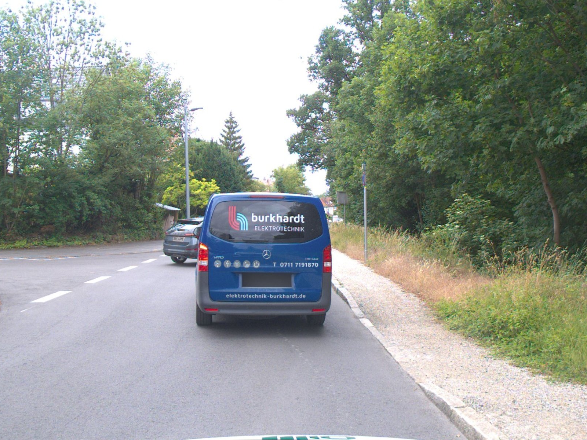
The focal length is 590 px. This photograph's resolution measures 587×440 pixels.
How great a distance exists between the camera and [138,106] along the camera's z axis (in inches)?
1157

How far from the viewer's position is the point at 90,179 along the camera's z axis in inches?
1101

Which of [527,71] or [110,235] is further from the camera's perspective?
[110,235]

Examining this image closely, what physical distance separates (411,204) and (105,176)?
14.9 metres

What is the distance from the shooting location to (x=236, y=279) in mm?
7540

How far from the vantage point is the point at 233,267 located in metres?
7.58

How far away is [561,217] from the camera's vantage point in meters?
15.1

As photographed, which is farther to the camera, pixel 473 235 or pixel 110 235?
pixel 110 235

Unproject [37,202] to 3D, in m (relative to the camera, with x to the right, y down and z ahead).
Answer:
(-11.34, -0.73, 25.95)

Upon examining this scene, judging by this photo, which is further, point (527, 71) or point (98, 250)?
point (98, 250)

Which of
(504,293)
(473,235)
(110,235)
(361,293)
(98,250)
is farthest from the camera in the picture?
(110,235)

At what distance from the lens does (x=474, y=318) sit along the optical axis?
27.1 feet

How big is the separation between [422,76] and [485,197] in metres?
11.6

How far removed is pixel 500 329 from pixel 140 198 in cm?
3209

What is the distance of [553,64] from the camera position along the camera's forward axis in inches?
444

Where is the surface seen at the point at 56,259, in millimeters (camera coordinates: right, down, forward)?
(-8569, 1357, 21175)

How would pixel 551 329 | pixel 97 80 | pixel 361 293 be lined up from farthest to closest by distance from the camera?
pixel 97 80 > pixel 361 293 > pixel 551 329

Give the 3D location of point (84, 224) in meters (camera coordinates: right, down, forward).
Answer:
(-10.31, 0.21, 28.99)

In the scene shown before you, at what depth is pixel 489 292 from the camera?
852 centimetres

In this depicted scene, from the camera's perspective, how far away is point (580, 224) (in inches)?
591

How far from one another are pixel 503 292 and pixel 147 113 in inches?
988

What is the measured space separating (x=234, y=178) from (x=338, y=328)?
51.8m

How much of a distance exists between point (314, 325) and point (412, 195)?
17.4 m
